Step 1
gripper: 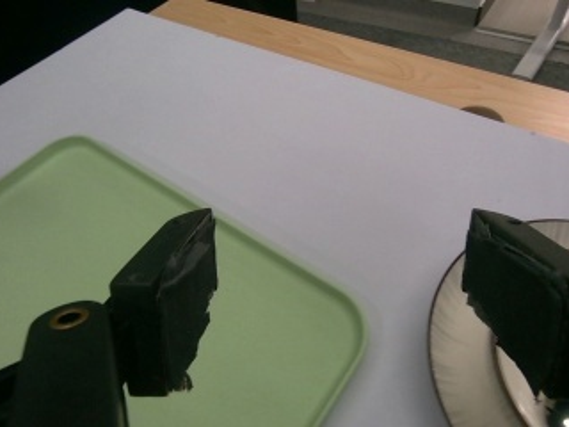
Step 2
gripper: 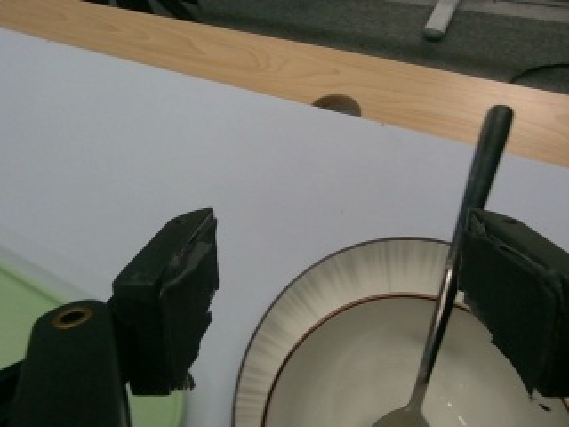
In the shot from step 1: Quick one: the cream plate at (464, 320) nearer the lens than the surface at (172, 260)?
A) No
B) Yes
A)
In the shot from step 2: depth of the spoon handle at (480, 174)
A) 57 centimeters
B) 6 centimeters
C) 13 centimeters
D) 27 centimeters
C)
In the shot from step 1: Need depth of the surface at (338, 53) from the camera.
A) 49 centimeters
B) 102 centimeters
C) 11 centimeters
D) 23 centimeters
A)
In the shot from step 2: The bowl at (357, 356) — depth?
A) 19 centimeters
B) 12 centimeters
A)
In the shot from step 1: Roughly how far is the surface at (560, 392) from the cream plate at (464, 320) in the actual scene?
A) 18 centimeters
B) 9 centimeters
A)
